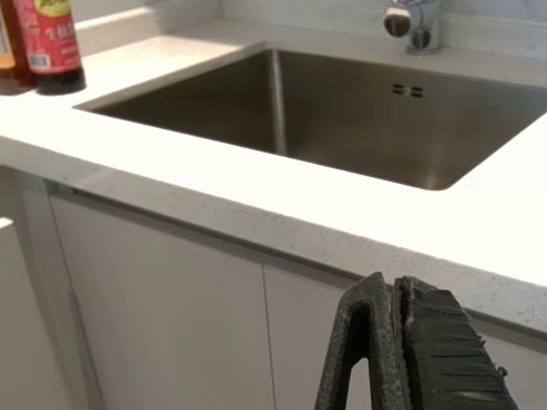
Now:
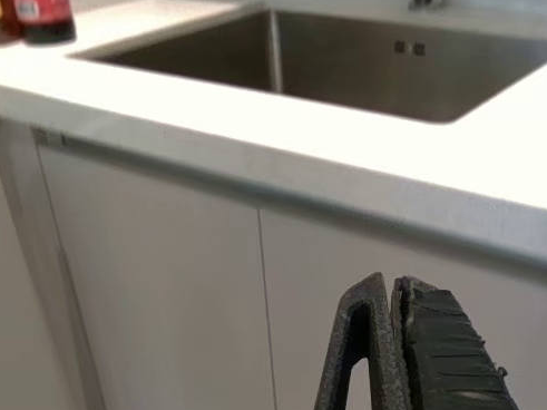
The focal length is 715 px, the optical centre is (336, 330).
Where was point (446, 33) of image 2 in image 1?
[442, 78]
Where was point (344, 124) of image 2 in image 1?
[345, 189]
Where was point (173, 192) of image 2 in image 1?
[181, 245]
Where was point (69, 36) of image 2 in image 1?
[79, 84]
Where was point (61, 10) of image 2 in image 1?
[72, 61]
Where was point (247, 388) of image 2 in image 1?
out of view
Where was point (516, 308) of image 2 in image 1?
[506, 367]
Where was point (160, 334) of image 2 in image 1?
[168, 374]
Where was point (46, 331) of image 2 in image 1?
[57, 370]
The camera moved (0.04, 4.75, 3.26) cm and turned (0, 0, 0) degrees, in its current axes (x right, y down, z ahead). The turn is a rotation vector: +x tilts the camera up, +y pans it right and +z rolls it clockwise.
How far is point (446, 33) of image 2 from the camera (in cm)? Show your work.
In image 1: (442, 78)
Lens distortion: small
With the camera's turn undone = (442, 78) rotated by (0, 0, 0) degrees = (442, 78)
Shift in y = 78 - 33 = 45 px
Pixels from centre = 78 - 330 = -252 px
Depth = (focal length * move down - pixels from centre * move ahead) / shift = (715 * 4.75 - (-252) * 3.26) / 45 = (3396.25 - (-821.52)) / 45 = 4217.77 / 45 = 93.7 cm
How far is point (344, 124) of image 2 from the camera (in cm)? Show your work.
In image 1: (345, 189)
Lens distortion: small
With the camera's turn undone = (345, 189) rotated by (0, 0, 0) degrees = (345, 189)
Shift in y = 189 - 124 = 65 px
Pixels from centre = 189 - 330 = -141 px
Depth = (focal length * move down - pixels from centre * move ahead) / shift = (715 * 4.75 - (-141) * 3.26) / 65 = (3396.25 - (-459.66)) / 65 = 3855.91 / 65 = 59.3 cm
